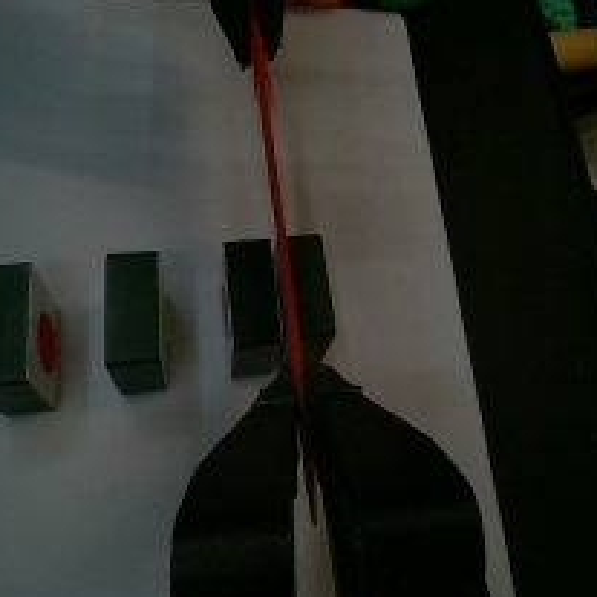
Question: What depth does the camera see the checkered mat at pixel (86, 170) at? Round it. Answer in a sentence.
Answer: I can't spot any checkered mat.

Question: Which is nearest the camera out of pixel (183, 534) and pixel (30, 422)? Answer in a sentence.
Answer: It looks like pixel (183, 534) is nearer.

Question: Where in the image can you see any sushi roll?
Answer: (145, 321)

